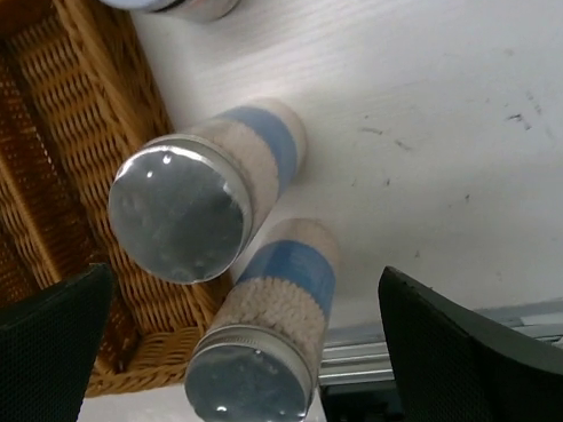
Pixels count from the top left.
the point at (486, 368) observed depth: 7.9 cm
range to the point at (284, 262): 25.0 cm
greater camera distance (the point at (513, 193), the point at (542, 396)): the point at (513, 193)
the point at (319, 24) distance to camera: 27.6 cm
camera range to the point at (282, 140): 24.3 cm
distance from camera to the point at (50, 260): 30.1 cm
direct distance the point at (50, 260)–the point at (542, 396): 30.8 cm
